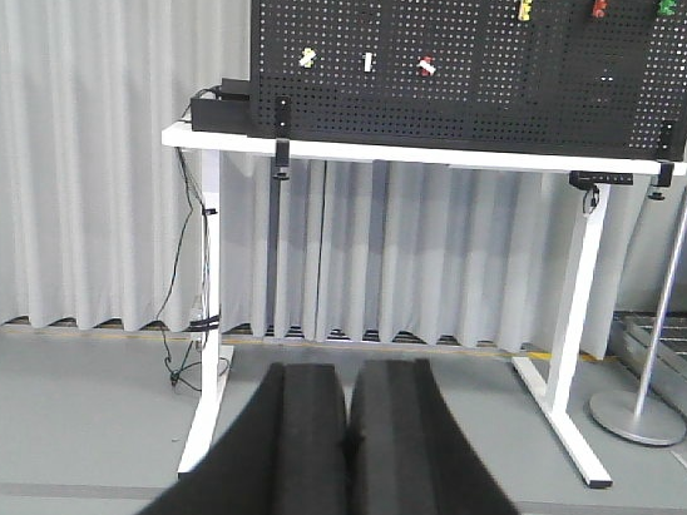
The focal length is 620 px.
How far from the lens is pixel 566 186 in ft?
6.99

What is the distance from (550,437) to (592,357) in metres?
0.62

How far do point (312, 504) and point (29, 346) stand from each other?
2.29 meters

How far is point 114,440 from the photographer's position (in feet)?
5.39

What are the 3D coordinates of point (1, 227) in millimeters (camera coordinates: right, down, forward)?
(-1149, -102, 2104)

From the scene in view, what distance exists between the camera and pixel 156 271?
2202 millimetres

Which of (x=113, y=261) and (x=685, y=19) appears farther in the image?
(x=113, y=261)

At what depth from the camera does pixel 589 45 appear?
52.40 inches

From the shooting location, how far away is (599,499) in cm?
157.4

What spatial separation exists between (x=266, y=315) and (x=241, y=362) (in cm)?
20.3

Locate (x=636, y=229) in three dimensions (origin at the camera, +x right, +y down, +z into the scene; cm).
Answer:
(110.0, -10.4, 232.8)

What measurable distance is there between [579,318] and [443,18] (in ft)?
3.15

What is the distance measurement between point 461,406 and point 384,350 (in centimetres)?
39.7

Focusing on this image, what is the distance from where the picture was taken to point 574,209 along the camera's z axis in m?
2.13

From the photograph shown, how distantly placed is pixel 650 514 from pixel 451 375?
0.75 m

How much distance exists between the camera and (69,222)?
207.9 centimetres

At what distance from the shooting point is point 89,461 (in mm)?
1557

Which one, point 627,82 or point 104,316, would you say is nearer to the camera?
point 627,82

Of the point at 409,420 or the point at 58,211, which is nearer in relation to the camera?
the point at 409,420

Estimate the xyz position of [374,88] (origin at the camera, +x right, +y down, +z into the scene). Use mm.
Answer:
(67, -368, 1337)

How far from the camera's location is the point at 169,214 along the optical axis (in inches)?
82.83

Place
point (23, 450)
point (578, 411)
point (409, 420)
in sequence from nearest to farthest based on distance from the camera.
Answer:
point (409, 420) → point (23, 450) → point (578, 411)

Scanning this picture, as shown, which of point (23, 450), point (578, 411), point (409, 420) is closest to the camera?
point (409, 420)
